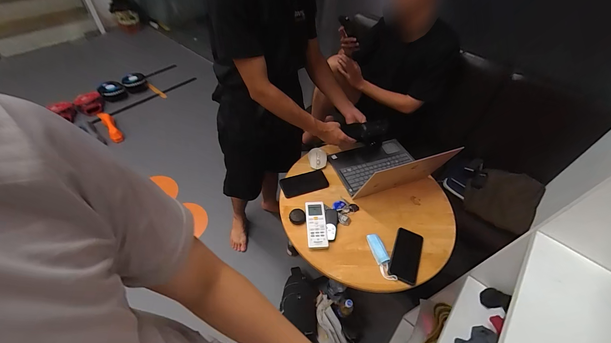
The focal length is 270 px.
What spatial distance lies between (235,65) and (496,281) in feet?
3.465

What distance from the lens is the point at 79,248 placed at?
186 mm

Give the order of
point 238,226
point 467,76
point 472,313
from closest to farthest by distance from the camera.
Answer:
point 472,313 → point 467,76 → point 238,226

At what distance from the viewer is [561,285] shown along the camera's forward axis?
0.582m

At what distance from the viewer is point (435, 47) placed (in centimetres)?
111.5

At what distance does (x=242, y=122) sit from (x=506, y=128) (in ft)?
4.403

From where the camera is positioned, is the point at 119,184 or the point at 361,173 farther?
the point at 361,173

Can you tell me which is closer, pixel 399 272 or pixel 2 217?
pixel 2 217

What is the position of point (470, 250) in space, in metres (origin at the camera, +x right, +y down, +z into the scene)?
(0.830, 0.400, 1.347)

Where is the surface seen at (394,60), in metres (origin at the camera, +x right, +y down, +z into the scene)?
(0.413, -0.518, 1.251)

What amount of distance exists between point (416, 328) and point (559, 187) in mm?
1044

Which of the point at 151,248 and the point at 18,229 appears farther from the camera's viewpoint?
the point at 151,248

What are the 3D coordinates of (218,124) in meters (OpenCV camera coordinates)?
(-0.366, -0.199, 1.132)

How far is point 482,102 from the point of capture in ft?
4.413

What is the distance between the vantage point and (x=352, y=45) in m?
1.182

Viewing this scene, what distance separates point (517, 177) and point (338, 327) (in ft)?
3.988

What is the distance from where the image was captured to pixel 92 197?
0.200m

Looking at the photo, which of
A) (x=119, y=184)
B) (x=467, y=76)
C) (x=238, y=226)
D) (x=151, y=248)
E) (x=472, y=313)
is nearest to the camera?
(x=119, y=184)

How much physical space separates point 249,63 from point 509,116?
1342mm

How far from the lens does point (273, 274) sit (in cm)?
156.2

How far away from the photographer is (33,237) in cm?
16.7

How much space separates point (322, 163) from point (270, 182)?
2.241 feet

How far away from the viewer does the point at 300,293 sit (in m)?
1.362
